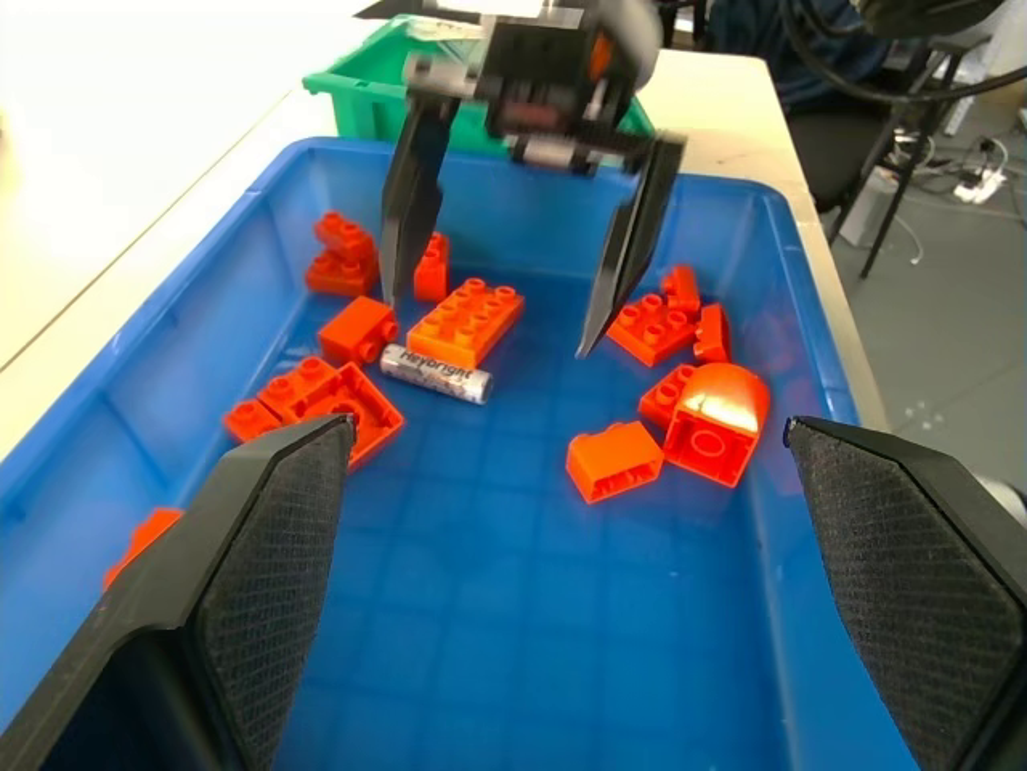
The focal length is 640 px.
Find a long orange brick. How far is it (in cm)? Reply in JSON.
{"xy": [467, 320], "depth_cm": 26.6}
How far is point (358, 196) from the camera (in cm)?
30.5
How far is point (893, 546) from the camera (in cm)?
7.3
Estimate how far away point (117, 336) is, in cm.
19.3
